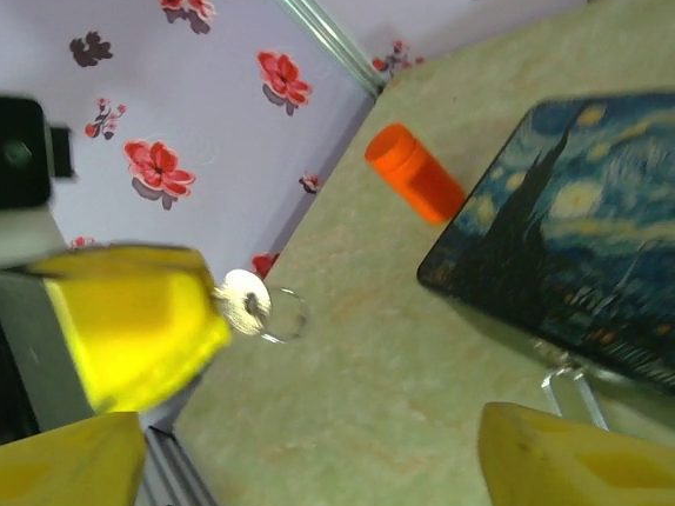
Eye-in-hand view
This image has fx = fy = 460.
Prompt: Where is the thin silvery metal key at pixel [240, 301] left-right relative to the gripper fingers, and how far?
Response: 1.8 cm left

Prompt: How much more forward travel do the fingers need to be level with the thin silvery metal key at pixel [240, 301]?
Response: 3.3 cm

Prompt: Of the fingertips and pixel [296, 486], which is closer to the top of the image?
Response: the fingertips

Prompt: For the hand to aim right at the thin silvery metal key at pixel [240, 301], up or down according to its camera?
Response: up

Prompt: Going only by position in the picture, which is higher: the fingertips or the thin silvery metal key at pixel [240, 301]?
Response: the thin silvery metal key at pixel [240, 301]

